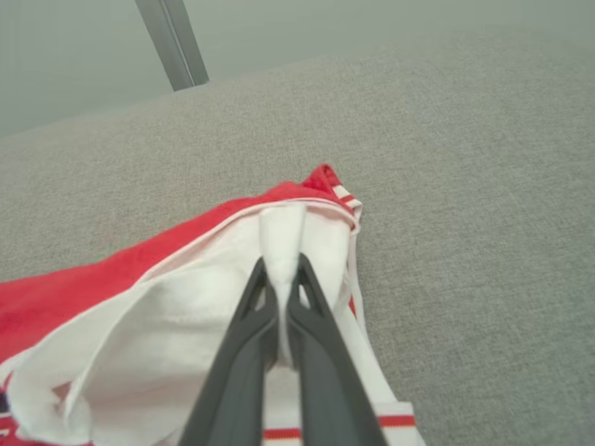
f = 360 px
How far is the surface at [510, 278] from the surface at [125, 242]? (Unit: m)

0.218 metres.

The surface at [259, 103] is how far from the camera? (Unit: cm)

31.9 centimetres.

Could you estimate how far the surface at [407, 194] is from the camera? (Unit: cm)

22.3 centimetres.

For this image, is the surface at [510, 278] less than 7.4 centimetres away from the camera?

No.

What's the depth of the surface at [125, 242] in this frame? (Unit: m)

0.222 metres.

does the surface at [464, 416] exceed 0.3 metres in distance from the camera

No.

